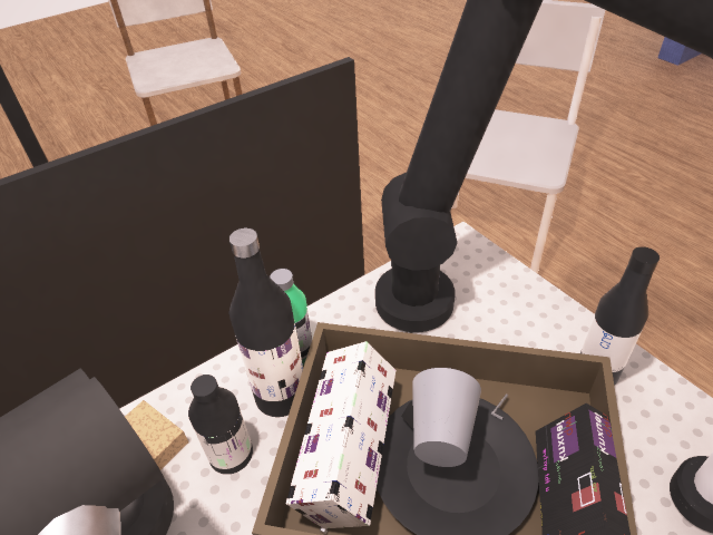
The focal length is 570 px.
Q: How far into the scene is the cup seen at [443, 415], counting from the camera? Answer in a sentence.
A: It's about 65.8 cm away.
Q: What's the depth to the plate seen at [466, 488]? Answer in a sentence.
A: Its depth is about 70.6 cm.
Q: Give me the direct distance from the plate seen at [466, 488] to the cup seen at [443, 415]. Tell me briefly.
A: Estimated: 11.9 cm.
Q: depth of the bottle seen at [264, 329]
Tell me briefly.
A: Roughly 66.9 cm.
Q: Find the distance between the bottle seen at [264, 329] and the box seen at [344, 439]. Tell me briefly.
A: ~15.7 cm
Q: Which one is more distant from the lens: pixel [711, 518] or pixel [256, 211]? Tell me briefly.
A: Probably pixel [256, 211].
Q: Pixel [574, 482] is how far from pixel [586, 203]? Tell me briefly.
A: 195.7 cm
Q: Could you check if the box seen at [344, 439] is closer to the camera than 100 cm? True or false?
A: true
